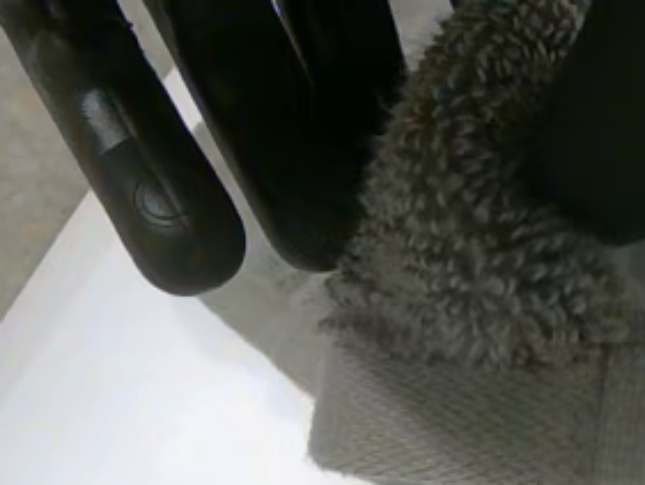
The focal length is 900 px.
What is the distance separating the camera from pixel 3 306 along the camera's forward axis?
659mm

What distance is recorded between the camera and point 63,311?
518 mm

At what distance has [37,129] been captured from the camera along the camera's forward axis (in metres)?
0.641

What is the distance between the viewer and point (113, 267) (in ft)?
1.574

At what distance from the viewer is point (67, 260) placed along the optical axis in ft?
1.898
